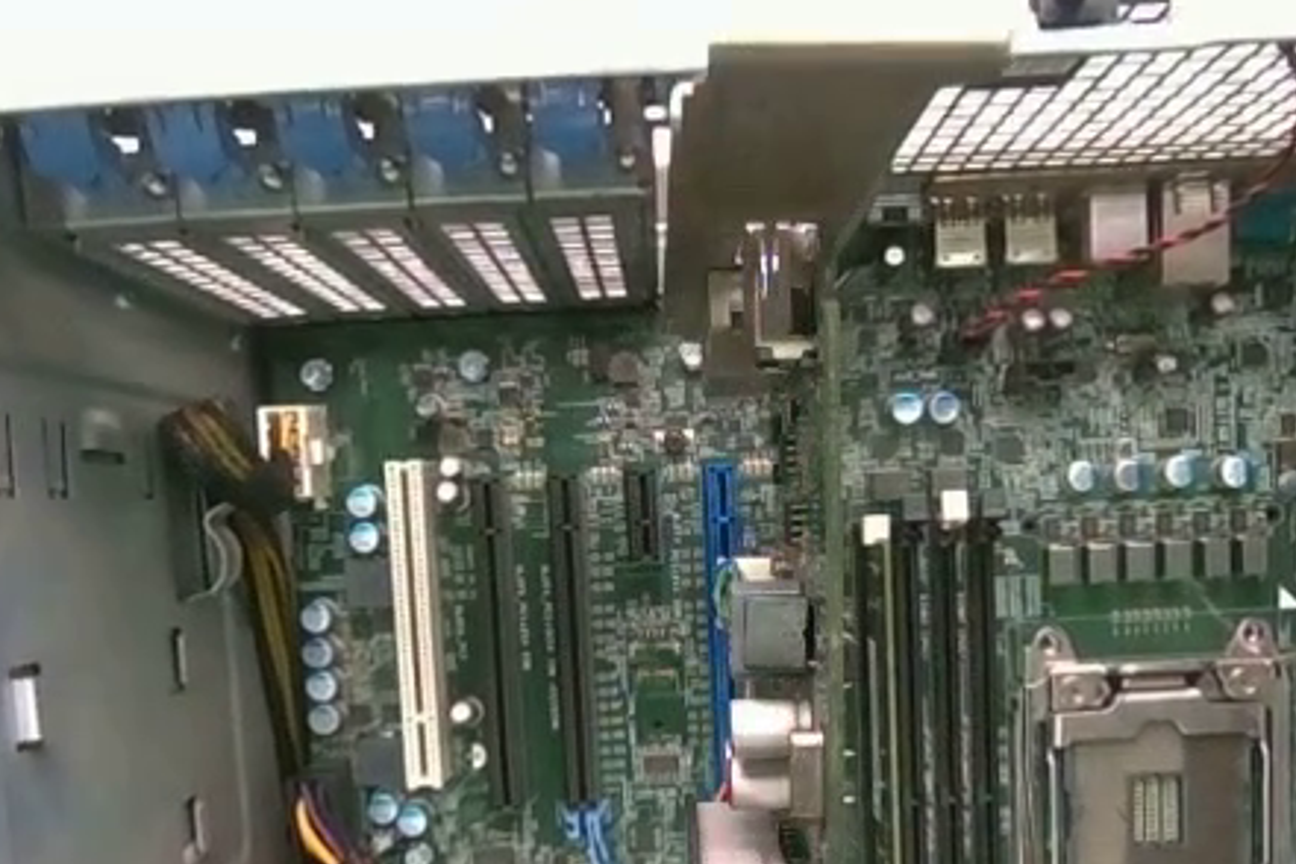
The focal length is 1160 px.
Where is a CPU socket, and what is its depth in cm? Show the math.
Location: (1159, 856)
Endpoints: (1022, 810), (1292, 802)
Apparent span = √((1292 − 1022)² + (810 − 802)²) = 270 px
True span ≈ 7.5 cm
Distance from the camera = focal length × true span ÷ apparent span = 1160 × 7.5 ÷ 270 = 32.2 cm
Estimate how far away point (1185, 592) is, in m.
0.31
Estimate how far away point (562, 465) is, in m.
0.31
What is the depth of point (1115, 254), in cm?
27.6
